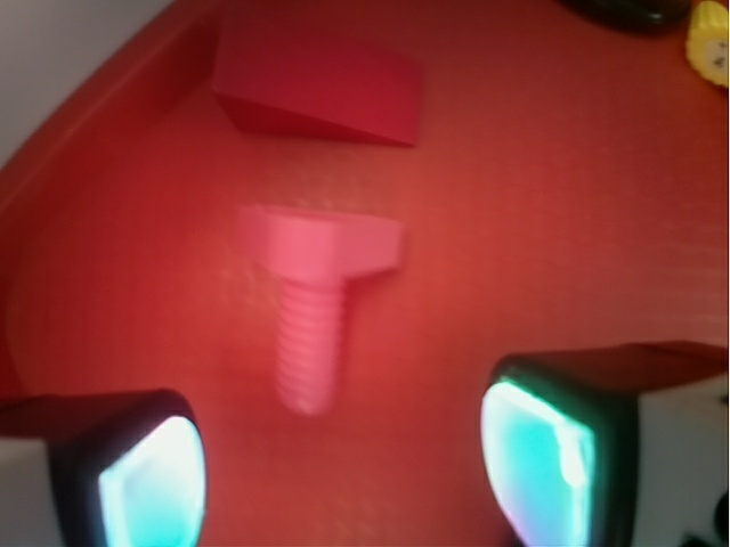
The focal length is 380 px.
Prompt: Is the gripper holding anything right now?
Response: No, the gripper's fingers are open with nothing held between them.

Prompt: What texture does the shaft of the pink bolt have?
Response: The shaft has ridged screw threads along it.

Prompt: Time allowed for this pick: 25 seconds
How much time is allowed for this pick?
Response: The time allowed for this pick is 25 seconds.

Prompt: Estimate depth: the bolt at (310, 304). (in meters)
Response: 0.102 m

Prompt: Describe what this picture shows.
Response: A pink toy bolt and a red wedge-shaped block lie on a red surface, with two glowing gripper fingertips at the bottom and parts of a dark object and a yellow object at the top right.

